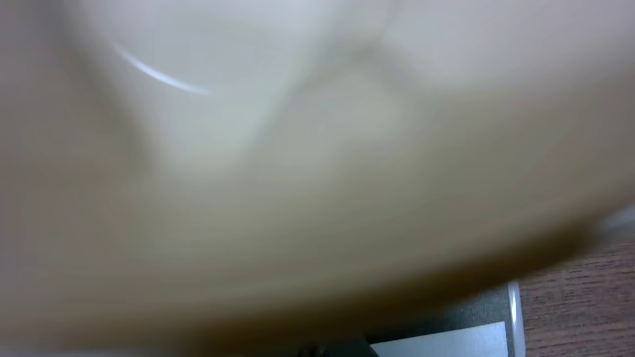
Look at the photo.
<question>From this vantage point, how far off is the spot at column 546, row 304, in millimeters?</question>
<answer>123 mm, roughly.</answer>
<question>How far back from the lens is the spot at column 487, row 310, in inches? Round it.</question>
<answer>Roughly 4 in.</answer>
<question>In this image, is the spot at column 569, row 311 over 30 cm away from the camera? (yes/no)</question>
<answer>No</answer>
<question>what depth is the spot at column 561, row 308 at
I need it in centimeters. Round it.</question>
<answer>Estimated at 12 cm.</answer>
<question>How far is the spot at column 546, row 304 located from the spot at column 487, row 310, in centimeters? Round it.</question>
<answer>Somewhere around 4 cm.</answer>
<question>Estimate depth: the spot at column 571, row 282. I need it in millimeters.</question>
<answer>About 125 mm.</answer>
